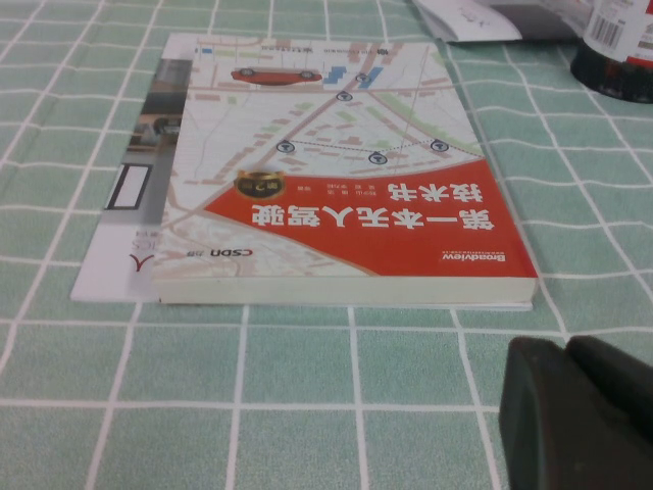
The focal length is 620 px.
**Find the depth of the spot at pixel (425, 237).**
Somewhere near 30.0 cm.

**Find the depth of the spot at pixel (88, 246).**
Somewhere near 31.1 cm.

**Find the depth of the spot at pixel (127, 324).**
Somewhere near 27.5 cm.

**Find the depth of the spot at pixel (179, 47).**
Somewhere near 48.4 cm.

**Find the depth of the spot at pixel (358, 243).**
Somewhere near 29.4 cm.

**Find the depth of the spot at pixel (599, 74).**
Somewhere near 47.1 cm.

